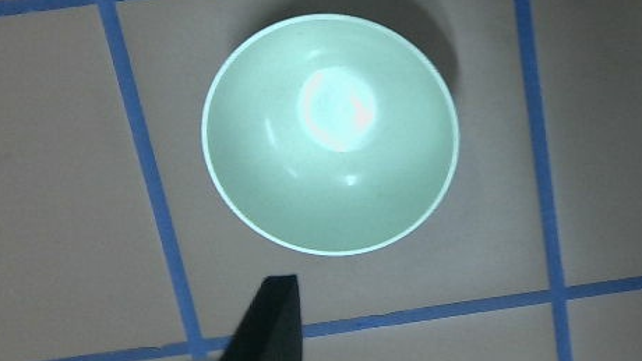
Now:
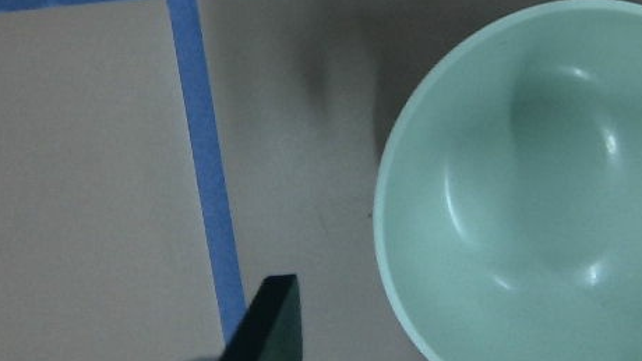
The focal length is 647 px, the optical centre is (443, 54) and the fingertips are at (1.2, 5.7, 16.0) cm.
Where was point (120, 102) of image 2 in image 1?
[75, 68]
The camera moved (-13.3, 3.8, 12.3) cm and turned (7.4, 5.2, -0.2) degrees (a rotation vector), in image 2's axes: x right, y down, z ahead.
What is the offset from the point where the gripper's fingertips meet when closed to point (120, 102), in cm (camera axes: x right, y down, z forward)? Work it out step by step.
Match in image 1: (75, 68)
Lens distortion: small
With the camera's turn undone = (75, 68) rotated by (-7.4, -5.2, 0.2) degrees = (-12, 154)
Shift in x = -12 − 120 = -132 px
Pixels from centre = -12 − 443 = -455 px
Depth = (focal length × move right − pixels from centre × move ahead) / shift = (647 × (-13.3) − (-455) × 12.3) / (-132) = (-8605.1 − (-5596.5)) / (-132) = -3008.6 / (-132) = 22.8 cm
Right of the camera = (x − centre x) × depth / focal length = (120 − 443) × 22.8 / 647 = -11.4 cm
Down from the camera = (y − centre y) × depth / focal length = (102 − 54) × 22.8 / 647 = 1.7 cm
From the fingertips = (right, down, depth) − fingertips = (-11.4, 1.7, 22.8) − (1.2, 5.7, 16.0) = (-12.6, -4.0, 6.8) cm
Between the fingers? no
